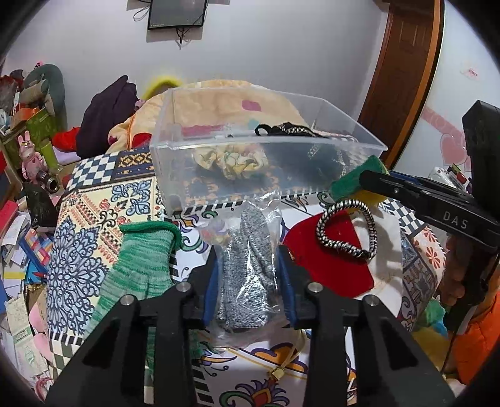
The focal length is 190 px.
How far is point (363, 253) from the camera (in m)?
0.127
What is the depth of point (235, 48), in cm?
114.2
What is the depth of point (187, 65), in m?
1.127
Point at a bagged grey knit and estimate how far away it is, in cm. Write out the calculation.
Pixel: (247, 269)
Edge pixels: (223, 265), (273, 269)
Apparent size = √((273 - 223)² + (269 - 265)²) = 50 px
Physical size ≈ 2.9 cm
Distance from the camera = focal length × physical size / apparent size = 190 × 2.9 / 50 = 11.0 cm
